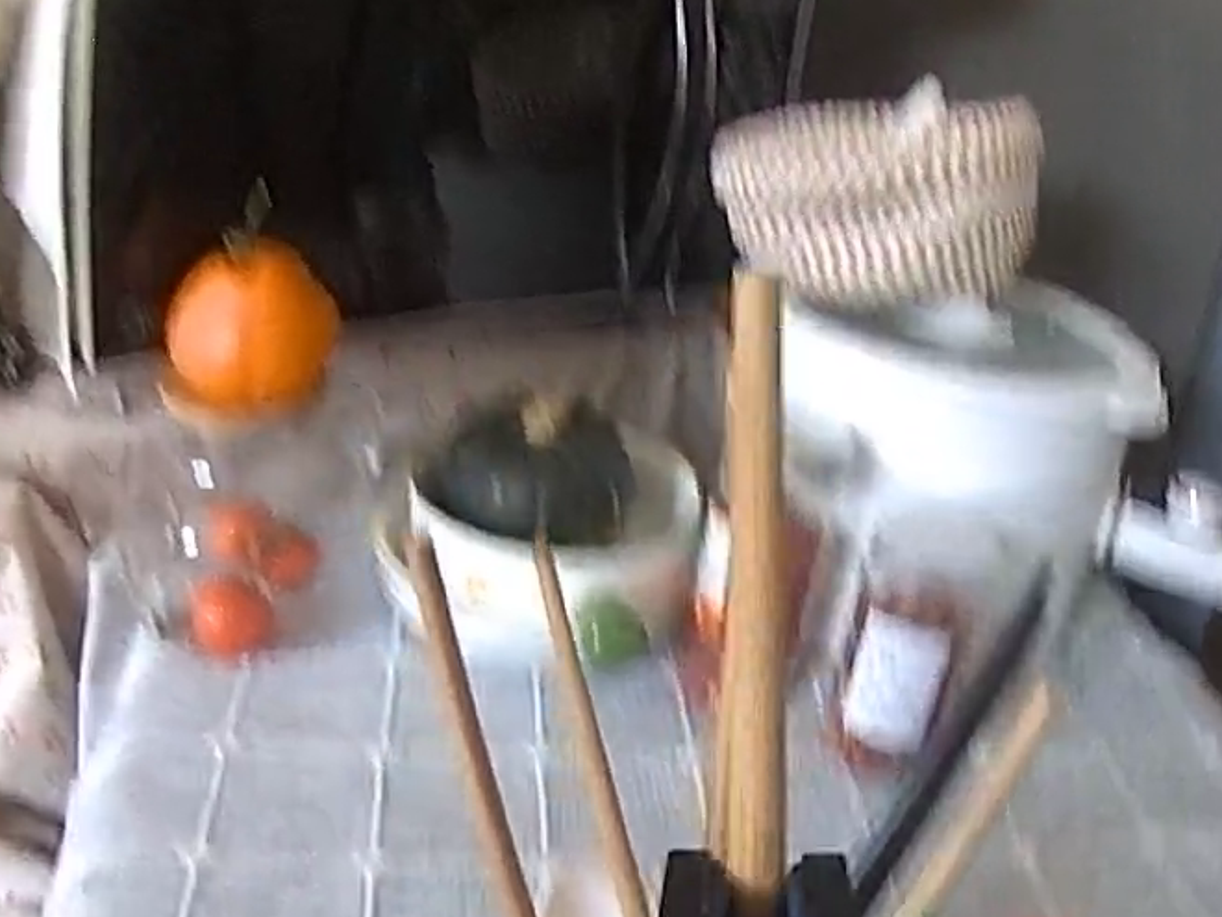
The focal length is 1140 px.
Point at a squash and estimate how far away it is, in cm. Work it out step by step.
Location: (519, 469)
Endpoints: (435, 453), (633, 481)
Size in pixels = sqrt((633 - 435)^2 + (481 - 453)^2) = 200 px
Real size: about 9.9 cm
Depth = focal length * real size / size in pixels = 1140 * 9.9 / 200 = 56.4 cm
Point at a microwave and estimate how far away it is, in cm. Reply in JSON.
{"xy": [456, 93], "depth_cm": 55.8}
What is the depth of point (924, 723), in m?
0.522
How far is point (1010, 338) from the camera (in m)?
0.583
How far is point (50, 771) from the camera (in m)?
0.555
